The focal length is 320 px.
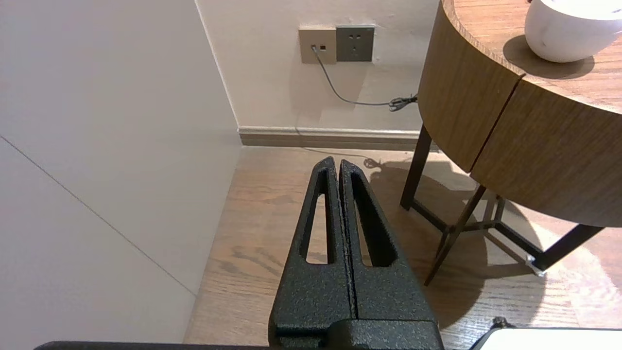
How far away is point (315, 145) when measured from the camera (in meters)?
1.014

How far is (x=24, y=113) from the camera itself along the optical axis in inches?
13.57

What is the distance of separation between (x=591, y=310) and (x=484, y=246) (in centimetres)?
23.2

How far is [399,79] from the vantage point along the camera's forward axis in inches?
31.45

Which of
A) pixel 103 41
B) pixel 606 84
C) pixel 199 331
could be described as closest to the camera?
pixel 606 84

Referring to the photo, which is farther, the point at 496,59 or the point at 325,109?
the point at 325,109

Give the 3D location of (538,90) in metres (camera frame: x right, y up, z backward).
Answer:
(0.203, 0.081, -0.288)

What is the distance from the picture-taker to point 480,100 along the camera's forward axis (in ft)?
1.137

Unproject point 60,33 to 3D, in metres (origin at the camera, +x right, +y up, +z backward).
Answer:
(-0.306, 0.177, -0.381)

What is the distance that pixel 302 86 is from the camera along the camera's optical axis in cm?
84.6

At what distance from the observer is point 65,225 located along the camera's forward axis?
15.87 inches

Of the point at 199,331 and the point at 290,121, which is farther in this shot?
the point at 290,121

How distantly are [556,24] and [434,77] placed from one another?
0.479 feet

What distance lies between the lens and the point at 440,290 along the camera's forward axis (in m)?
0.732

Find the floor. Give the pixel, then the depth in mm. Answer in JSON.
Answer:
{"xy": [272, 219], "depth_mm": 871}

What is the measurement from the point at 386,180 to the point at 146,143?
2.060ft

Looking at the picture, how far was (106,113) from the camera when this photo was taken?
46.1 centimetres

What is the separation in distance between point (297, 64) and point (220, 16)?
0.203m
